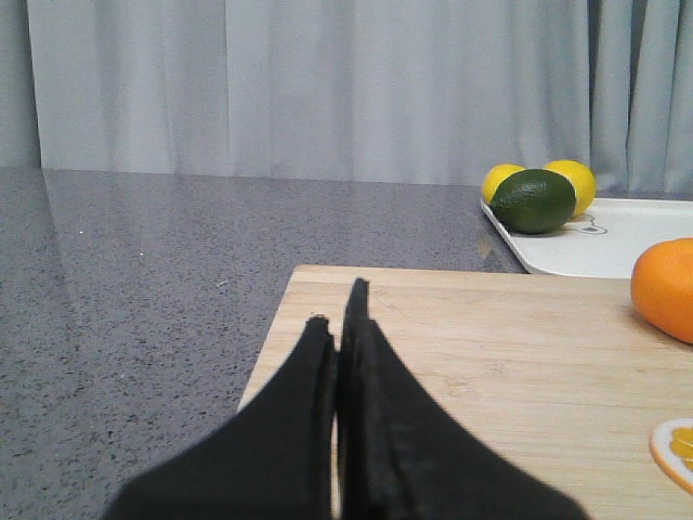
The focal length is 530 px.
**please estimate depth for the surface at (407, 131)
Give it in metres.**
0.757

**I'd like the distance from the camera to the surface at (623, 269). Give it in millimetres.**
463

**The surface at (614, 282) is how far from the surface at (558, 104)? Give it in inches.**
16.0

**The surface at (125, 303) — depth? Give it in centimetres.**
38.1

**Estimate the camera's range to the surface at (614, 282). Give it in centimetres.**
39.9

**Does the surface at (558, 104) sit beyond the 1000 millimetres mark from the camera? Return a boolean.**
False

